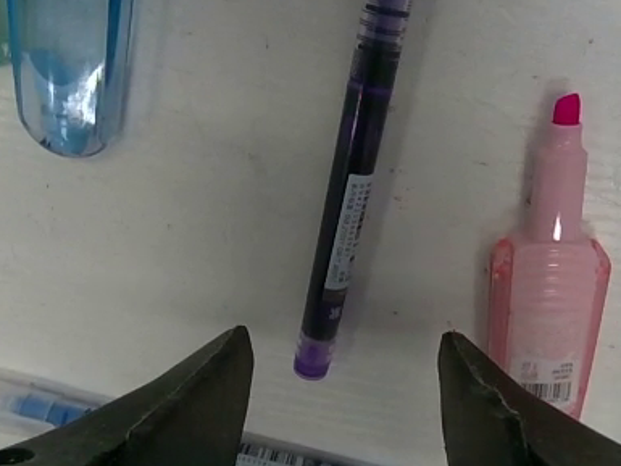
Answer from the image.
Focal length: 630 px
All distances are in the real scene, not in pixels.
The straight-line distance between point (x=91, y=8) and point (x=399, y=368) is 11.1 cm.
The straight-line distance between point (x=179, y=78) and point (x=23, y=45) is 3.2 cm.
The straight-line distance between point (x=102, y=271) and point (x=415, y=33) is 10.0 cm.
